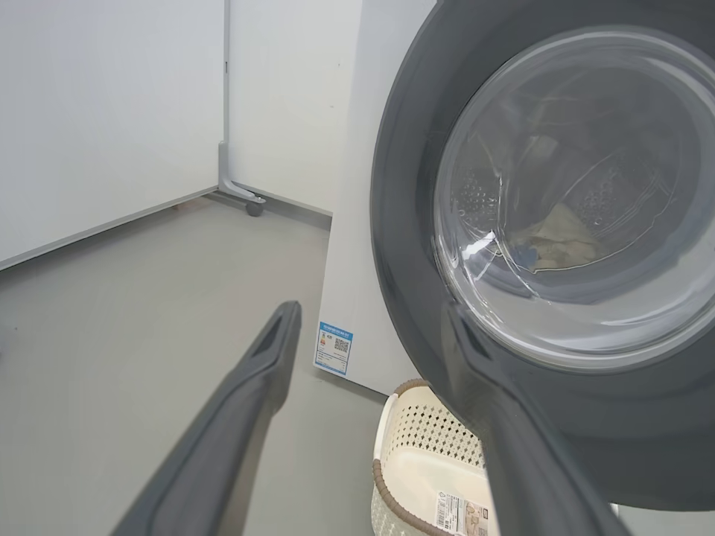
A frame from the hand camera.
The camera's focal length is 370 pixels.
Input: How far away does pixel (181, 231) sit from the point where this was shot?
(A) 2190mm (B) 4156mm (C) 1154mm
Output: (C)
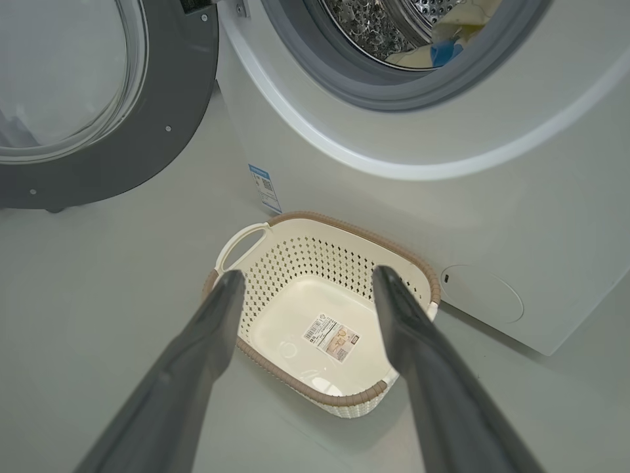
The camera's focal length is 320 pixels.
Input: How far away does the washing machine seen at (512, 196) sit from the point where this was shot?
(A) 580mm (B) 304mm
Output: (B)
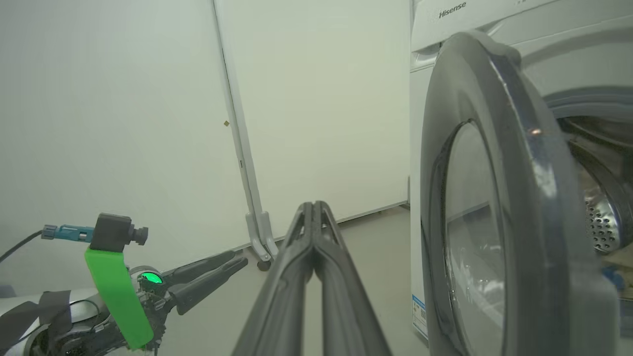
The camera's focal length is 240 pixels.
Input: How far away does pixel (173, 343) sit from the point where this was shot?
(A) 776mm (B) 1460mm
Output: (A)
